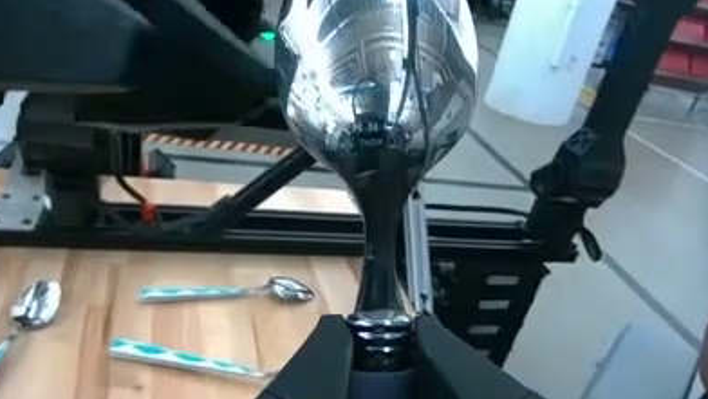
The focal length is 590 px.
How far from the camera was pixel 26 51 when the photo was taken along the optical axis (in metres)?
0.097

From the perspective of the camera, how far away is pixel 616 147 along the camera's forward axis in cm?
76.9

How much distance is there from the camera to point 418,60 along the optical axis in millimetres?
105

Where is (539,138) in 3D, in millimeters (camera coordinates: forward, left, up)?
(4235, -1301, 426)

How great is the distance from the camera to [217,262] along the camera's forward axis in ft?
2.094

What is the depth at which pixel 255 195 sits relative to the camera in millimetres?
638

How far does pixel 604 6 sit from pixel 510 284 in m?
3.977

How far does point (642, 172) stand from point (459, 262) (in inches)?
139.78

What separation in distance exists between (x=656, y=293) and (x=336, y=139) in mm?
2679

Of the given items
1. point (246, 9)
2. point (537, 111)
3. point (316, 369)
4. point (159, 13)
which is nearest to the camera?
point (316, 369)

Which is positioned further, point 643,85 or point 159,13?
point 643,85

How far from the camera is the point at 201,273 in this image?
615 mm

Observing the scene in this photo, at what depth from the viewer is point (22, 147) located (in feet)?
1.784

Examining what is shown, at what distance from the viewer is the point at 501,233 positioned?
0.812 m

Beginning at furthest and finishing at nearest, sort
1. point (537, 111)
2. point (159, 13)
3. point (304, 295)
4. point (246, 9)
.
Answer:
point (537, 111)
point (304, 295)
point (246, 9)
point (159, 13)

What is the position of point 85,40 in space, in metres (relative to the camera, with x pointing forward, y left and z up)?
(0.096, 0.044, 0.026)

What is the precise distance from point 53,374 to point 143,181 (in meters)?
0.340

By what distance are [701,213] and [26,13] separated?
387.0 centimetres

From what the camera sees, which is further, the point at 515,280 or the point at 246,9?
the point at 515,280

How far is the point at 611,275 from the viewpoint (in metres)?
2.562

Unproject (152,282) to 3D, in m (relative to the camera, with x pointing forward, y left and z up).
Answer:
(0.582, 0.205, -0.085)

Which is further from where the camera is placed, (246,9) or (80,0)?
(246,9)

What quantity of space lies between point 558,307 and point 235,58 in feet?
7.540
